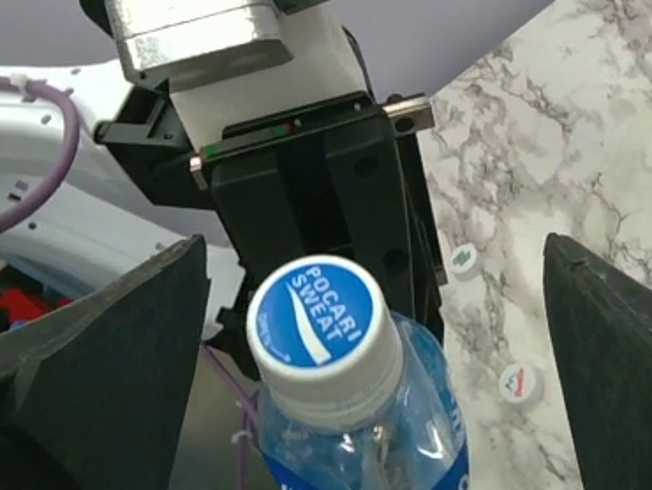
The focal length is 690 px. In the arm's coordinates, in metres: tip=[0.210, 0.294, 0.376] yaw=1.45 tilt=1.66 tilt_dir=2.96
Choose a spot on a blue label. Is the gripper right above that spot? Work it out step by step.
Blue label: pixel (318, 307)
Where the gripper would land: (379, 258)
Offset right in the image ≈ -0.012 m
Offset up in the image ≈ -0.011 m
Image right, in the arm's axes = (cos(yaw), sin(yaw)) = (cos(1.45), sin(1.45)) = (0.121, 0.993)
Image up, in the arm's axes = (-sin(yaw), cos(yaw)) = (-0.993, 0.121)
Move = offset right · image right + offset up · image up = -0.012 · (0.121, 0.993) + (-0.011) · (-0.993, 0.121) = (0.009, -0.013) m
Goal = tip + move = (0.210, 0.294) + (0.009, -0.013) = (0.219, 0.281) m
Distance to move = √(0.009² + (-0.013)²) = 0.016 m
Lined up (within 0.02 m)? 0.016 < 0.02, so yes
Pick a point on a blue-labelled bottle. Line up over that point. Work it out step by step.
Blue-labelled bottle: pixel (362, 430)
Where the gripper would land: (379, 258)
Offset right in the image ≈ -0.020 m
Offset up in the image ≈ -0.025 m
Image right, in the arm's axes = (cos(yaw), sin(yaw)) = (cos(1.45), sin(1.45)) = (0.121, 0.993)
Image up, in the arm's axes = (-sin(yaw), cos(yaw)) = (-0.993, 0.121)
Move = offset right · image right + offset up · image up = -0.020 · (0.121, 0.993) + (-0.025) · (-0.993, 0.121) = (0.022, -0.023) m
Goal = tip + move = (0.210, 0.294) + (0.022, -0.023) = (0.232, 0.271) m
Distance to move = √(0.022² + (-0.023)²) = 0.032 m
Already lined up (within 0.02 m)? 0.032 ≥ 0.02, so no
